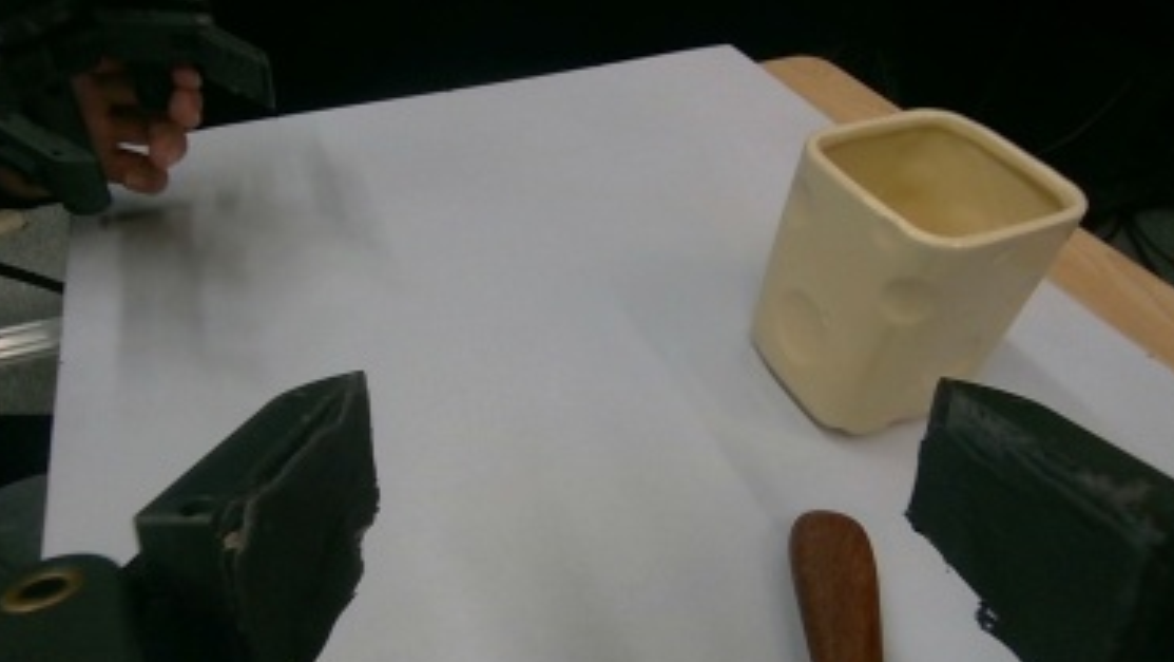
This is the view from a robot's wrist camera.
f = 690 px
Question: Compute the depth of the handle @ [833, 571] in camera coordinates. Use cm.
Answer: 24.4 cm

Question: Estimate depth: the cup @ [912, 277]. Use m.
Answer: 0.235 m

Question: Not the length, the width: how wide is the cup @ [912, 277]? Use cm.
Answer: 10.4 cm

